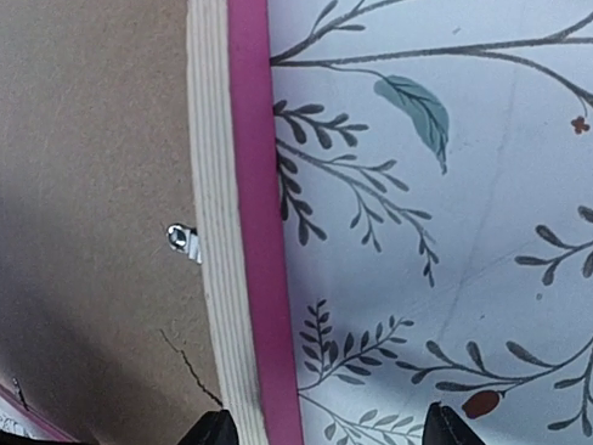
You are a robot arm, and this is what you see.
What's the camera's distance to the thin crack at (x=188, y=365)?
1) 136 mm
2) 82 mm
1

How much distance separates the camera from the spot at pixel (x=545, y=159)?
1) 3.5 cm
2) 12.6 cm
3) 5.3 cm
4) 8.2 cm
4

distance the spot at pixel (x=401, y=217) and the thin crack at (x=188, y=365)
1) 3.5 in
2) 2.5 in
1

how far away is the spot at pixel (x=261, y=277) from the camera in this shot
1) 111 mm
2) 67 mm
1

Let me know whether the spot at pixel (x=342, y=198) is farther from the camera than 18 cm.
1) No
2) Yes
1

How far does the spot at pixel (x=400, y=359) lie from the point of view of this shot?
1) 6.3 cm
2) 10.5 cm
2

